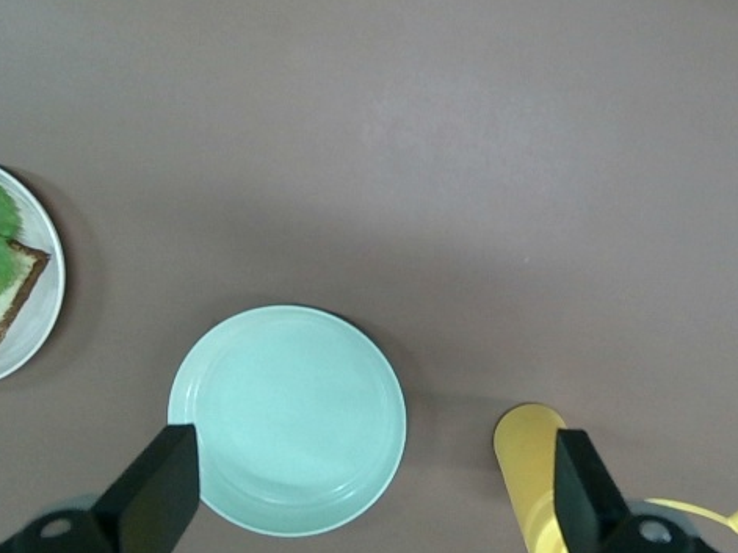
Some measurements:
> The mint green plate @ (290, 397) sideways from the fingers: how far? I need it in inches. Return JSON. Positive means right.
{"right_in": -4}
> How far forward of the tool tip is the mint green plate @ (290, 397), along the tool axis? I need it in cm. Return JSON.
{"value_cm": 34}
